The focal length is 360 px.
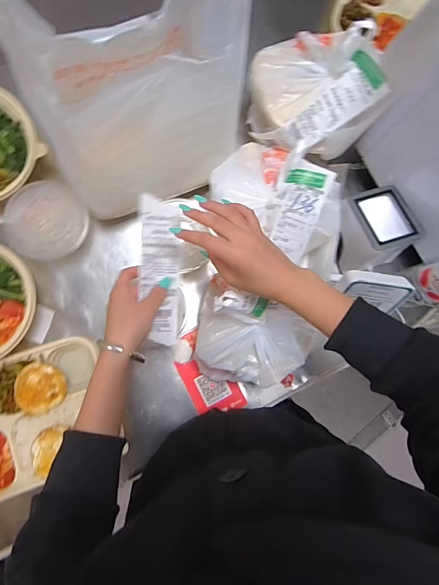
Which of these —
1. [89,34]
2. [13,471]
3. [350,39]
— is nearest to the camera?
[89,34]

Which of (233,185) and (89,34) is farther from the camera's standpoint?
(233,185)

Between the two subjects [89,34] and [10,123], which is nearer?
[89,34]

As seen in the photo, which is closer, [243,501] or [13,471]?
[243,501]

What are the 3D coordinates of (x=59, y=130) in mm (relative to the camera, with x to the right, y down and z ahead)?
(-165, -167, 368)

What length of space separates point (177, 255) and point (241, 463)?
0.873 feet

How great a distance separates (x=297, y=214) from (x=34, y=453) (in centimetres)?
50.0

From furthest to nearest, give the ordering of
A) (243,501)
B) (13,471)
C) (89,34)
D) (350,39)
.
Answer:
1. (13,471)
2. (350,39)
3. (89,34)
4. (243,501)

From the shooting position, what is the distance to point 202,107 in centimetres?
43.8

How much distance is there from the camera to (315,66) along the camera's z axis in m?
0.502

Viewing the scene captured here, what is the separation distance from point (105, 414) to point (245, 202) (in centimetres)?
34.1

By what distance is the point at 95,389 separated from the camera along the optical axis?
1.306ft

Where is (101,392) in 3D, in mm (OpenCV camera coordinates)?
(-131, 111, 395)

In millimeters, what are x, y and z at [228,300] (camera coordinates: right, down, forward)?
(11, 11, 454)

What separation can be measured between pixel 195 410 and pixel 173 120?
1.397 ft

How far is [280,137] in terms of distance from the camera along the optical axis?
1.733ft

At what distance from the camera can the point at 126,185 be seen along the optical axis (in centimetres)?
49.2

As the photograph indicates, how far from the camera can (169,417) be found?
0.573 metres

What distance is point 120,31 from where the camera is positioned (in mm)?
391

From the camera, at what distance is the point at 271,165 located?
0.530 m

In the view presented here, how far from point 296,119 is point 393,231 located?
0.769 ft

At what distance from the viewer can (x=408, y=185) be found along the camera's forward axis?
0.567 m

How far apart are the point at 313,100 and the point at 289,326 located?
32.2cm
